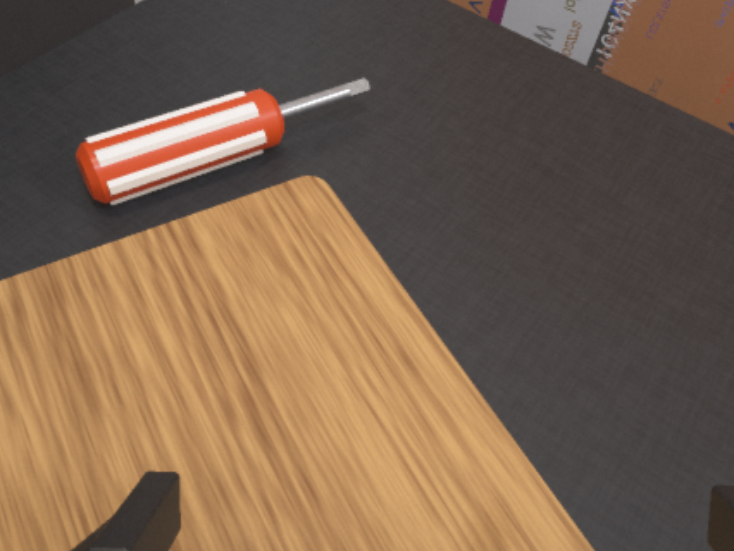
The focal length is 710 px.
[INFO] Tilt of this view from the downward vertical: 37°
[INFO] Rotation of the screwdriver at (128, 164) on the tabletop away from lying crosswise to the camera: 32°
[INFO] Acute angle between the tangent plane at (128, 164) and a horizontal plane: 54°
